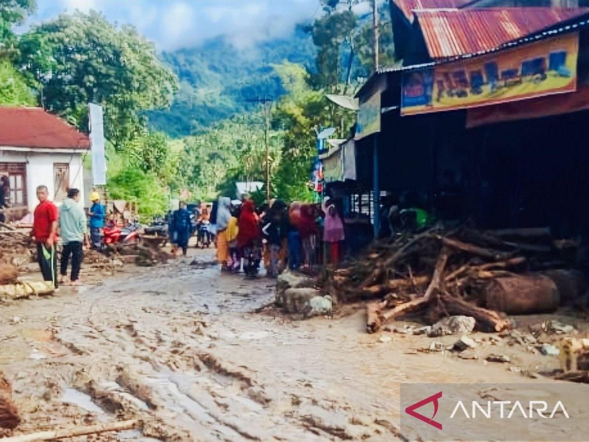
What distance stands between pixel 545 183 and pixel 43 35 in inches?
1236

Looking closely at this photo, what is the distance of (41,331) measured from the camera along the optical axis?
9676mm

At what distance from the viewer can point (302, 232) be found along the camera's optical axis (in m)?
14.9

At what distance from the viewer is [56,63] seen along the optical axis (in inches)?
1464

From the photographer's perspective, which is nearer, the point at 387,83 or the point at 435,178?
the point at 387,83

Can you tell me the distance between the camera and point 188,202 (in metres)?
38.9

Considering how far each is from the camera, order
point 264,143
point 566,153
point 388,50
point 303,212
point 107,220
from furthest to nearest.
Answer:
1. point 264,143
2. point 388,50
3. point 107,220
4. point 303,212
5. point 566,153

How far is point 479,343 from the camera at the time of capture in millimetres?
7864

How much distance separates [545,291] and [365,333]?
229 centimetres

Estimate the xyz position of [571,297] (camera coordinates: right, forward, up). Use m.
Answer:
(3.55, 9.25, -0.98)

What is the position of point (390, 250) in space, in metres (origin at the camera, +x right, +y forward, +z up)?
(1.45, 10.88, -0.44)

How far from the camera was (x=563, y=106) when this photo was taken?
9363mm

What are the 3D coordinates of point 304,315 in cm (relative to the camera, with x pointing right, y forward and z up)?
(15, 1009, -131)

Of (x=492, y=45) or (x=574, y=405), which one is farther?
(x=492, y=45)

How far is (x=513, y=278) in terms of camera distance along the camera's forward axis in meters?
9.00

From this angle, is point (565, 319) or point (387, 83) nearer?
point (565, 319)

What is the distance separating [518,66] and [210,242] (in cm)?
1826

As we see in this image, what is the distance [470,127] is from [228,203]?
24.3 feet

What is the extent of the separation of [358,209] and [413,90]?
375 inches

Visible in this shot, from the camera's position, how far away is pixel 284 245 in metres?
15.3

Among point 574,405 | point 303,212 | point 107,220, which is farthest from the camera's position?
point 107,220

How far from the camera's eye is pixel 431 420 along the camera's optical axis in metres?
5.47

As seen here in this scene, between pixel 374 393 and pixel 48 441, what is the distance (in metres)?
2.67
